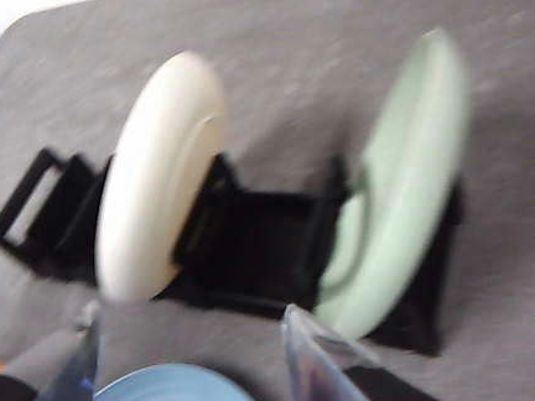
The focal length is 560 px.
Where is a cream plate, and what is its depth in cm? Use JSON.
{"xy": [160, 192], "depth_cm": 35.0}
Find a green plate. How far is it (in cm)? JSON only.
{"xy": [401, 178], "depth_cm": 24.3}
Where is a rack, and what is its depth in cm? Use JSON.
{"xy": [247, 243], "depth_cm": 48.0}
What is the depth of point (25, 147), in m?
0.75
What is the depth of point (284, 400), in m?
0.39
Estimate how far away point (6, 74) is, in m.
0.92
